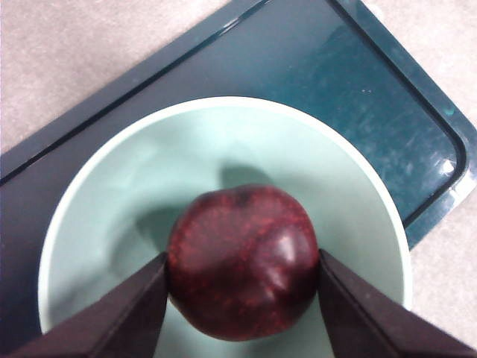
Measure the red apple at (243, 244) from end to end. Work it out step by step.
True span: about 4.7 cm
Endpoints: (243, 186), (243, 339)
Apparent span = 339 - 186 = 153 px
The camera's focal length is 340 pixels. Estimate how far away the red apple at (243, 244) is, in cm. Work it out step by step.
Distance from the camera = focal length * true span / apparent span = 340 * 4.7 / 153 = 10.4 cm
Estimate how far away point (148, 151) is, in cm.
13.4
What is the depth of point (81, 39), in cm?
18.4
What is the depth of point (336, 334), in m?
0.101
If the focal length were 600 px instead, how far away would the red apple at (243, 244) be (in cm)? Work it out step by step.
Distance from the camera = focal length * true span / apparent span = 600 * 4.7 / 153 = 18.4 cm
